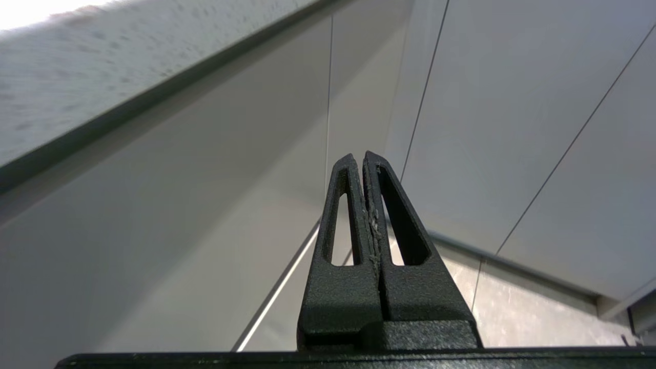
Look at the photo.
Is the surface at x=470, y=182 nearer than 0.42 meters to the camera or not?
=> No
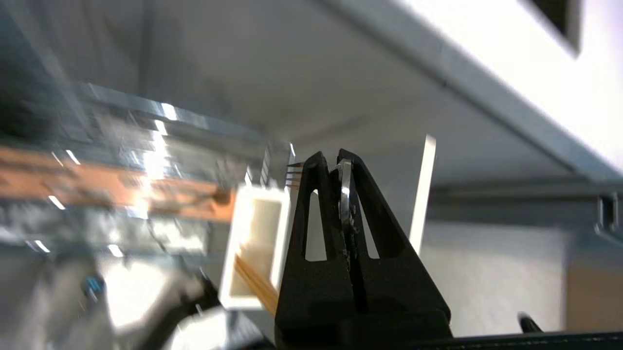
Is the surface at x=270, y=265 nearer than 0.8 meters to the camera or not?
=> Yes
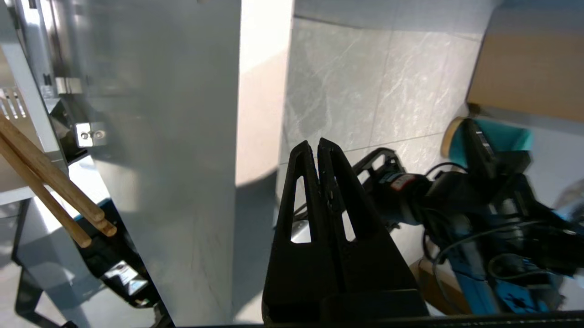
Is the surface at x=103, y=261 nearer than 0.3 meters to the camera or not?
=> No
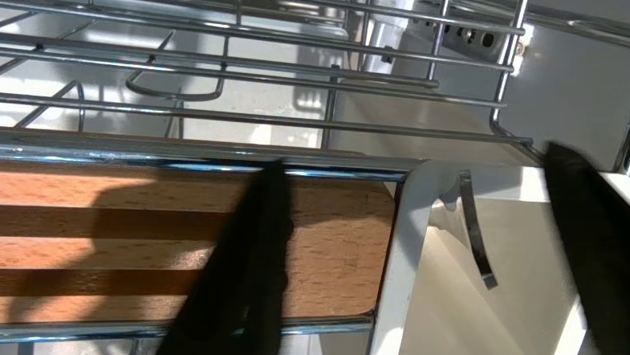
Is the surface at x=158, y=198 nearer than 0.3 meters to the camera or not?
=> Yes
